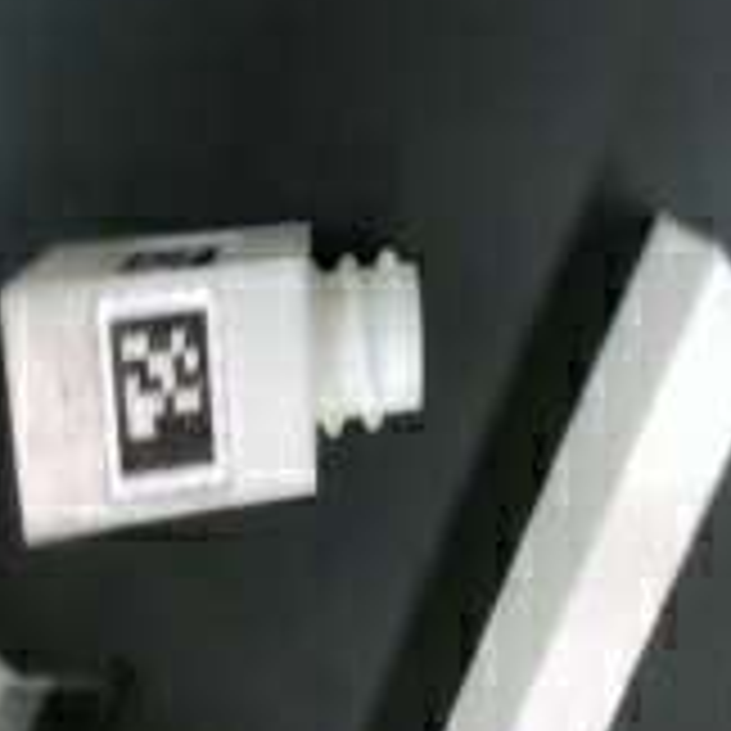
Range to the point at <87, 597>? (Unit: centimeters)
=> about 19.0 centimeters
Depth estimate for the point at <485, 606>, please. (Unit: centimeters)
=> about 19.7 centimeters
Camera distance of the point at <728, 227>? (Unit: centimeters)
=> about 18.6 centimeters
